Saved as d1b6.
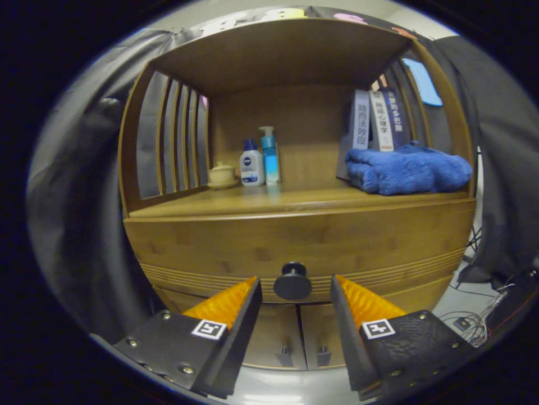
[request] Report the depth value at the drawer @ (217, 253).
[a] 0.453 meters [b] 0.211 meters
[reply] b
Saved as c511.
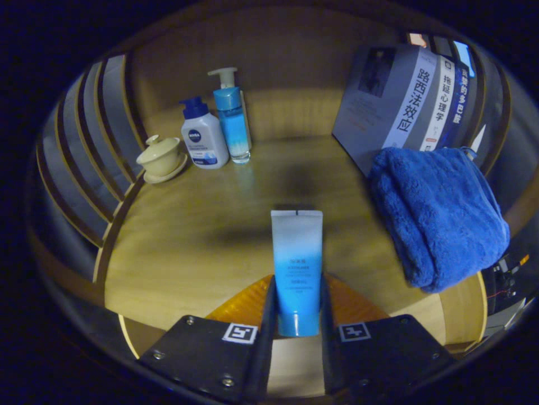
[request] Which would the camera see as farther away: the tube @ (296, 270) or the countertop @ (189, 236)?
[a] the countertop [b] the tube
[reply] a
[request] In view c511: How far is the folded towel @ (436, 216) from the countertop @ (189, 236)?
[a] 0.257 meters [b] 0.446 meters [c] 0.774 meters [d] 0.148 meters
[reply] a
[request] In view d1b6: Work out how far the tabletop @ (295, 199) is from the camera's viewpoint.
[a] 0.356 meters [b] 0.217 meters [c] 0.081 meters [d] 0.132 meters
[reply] b
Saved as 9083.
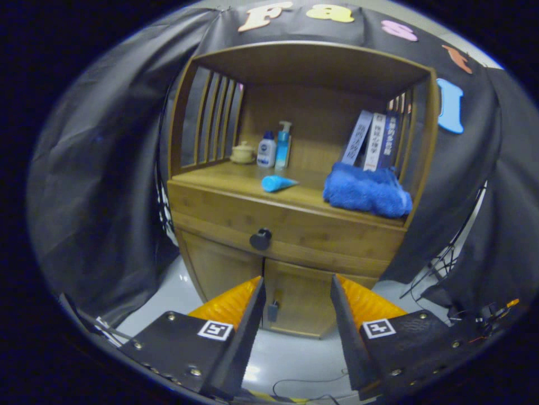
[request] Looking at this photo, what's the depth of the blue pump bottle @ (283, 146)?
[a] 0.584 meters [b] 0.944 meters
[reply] a
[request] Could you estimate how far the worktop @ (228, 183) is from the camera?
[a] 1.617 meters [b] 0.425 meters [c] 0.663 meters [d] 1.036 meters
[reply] b
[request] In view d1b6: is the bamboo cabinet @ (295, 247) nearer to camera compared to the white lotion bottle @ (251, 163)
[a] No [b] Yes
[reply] b
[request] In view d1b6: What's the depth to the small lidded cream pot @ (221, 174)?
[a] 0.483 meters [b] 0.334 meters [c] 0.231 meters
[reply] a
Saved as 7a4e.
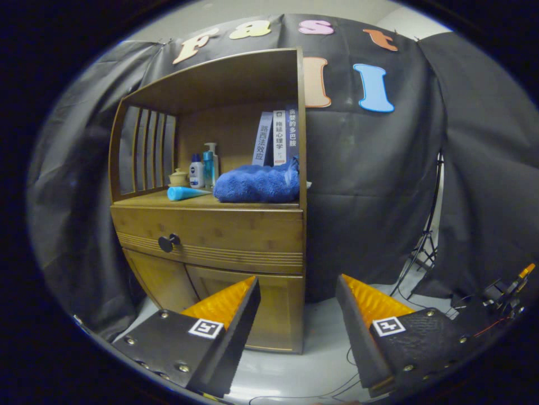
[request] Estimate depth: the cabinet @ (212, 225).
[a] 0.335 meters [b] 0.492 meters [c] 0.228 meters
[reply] a
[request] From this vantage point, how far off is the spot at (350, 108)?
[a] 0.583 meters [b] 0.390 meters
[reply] a
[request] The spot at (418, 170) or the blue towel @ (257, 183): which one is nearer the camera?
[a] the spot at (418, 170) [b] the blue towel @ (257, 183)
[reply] b
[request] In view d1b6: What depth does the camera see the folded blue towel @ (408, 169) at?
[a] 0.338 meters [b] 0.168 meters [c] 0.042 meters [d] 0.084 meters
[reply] b
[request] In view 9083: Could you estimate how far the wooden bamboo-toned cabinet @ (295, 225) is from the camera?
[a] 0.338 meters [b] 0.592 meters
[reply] a
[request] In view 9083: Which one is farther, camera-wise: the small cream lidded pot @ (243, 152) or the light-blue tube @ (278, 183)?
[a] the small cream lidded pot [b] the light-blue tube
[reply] a
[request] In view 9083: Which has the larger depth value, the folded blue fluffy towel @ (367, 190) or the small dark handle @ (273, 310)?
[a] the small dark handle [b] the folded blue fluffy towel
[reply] a
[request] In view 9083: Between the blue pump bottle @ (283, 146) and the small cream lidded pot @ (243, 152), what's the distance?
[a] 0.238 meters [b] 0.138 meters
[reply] b
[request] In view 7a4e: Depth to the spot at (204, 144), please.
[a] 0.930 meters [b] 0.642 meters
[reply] b
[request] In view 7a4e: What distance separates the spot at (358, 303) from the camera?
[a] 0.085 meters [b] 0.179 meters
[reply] a
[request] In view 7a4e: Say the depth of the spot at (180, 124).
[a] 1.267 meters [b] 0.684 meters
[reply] b
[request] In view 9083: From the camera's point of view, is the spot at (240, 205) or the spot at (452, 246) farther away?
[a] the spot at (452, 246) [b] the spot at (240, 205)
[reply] a
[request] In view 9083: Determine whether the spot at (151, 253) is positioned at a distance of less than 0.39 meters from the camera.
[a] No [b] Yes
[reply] a
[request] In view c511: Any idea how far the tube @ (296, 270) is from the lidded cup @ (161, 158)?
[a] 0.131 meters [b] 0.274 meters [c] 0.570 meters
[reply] b
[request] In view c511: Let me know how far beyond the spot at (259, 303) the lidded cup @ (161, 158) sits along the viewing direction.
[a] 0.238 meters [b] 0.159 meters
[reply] b
